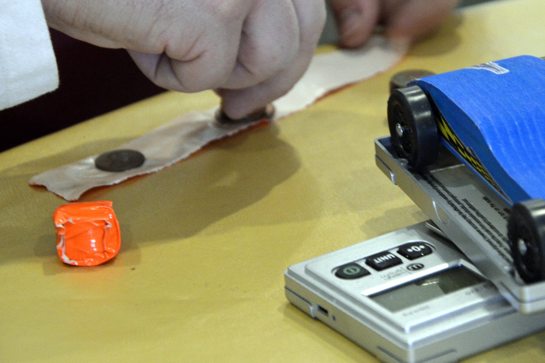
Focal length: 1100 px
For the point at (495,25) versus the scale lcd display @ (427,289), closer to the camera is the scale lcd display @ (427,289).
The dark coin @ (248,117) has a depth from the camera of 0.535 meters.
Comparing the point at (250,150) with the point at (526,275), the nearer to the camera is the point at (526,275).
